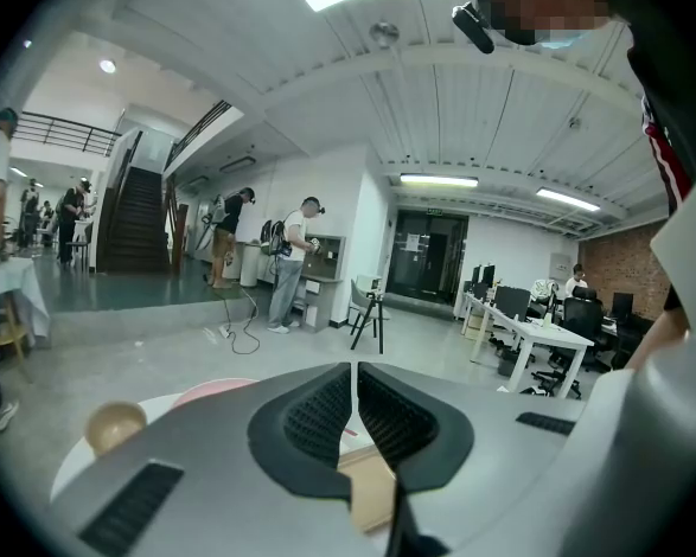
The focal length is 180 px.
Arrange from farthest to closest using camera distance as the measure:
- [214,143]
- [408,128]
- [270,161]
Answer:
1. [270,161]
2. [214,143]
3. [408,128]

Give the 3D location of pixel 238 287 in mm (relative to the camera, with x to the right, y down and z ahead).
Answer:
(-1857, 158, 2824)

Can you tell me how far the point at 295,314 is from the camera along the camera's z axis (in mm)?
2918

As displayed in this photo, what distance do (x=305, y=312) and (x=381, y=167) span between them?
9.549ft

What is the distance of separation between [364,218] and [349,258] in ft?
2.517

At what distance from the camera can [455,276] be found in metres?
4.385

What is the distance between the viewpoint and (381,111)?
1.779 metres

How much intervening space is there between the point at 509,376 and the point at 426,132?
3.425 meters

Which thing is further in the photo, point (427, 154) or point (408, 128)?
point (427, 154)

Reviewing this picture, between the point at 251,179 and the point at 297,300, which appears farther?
the point at 251,179

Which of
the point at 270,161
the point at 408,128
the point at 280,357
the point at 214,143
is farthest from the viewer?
the point at 270,161

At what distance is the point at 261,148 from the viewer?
9.571 ft

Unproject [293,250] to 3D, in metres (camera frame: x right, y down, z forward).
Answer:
(-0.634, -0.322, 2.035)

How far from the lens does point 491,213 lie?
345.3 centimetres

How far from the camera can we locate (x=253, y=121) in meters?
1.825

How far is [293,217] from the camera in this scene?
2.020 meters

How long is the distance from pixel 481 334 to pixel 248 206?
4.907 m

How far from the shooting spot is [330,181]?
2699 mm

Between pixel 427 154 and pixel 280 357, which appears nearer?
pixel 280 357

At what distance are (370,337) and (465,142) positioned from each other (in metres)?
3.179

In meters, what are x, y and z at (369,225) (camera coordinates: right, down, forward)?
(0.369, -0.921, 3.041)

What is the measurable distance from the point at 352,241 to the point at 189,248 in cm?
616.4

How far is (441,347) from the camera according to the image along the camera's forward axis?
8.061 ft
